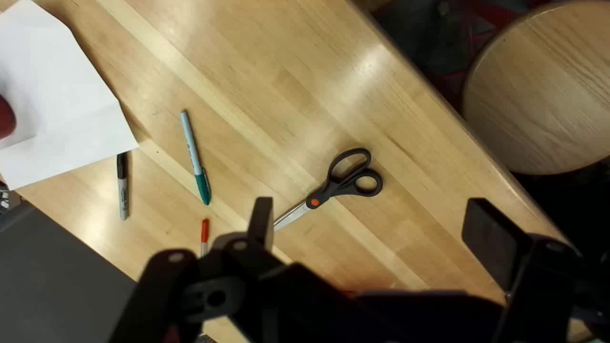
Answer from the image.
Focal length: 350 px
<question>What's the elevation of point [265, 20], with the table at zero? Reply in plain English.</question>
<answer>Its height is 0.0 centimeters.</answer>
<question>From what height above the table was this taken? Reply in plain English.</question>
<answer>It's 38.9 centimeters up.</answer>
